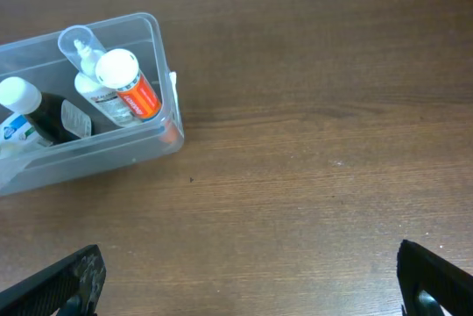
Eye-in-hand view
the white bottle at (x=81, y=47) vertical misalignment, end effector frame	2.2 in up
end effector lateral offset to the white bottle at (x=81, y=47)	5.2 in left
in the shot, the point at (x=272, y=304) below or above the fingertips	below
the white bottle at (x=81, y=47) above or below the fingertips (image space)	above
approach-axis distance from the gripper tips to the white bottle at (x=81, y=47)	7.0 in
